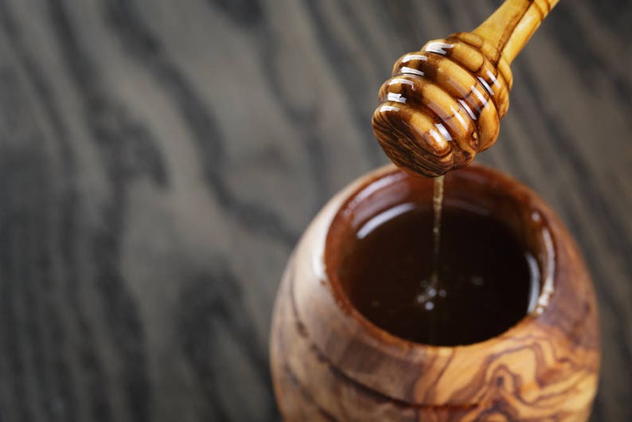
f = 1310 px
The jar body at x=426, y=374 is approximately 9cm in width.
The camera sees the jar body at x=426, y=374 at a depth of 35cm.
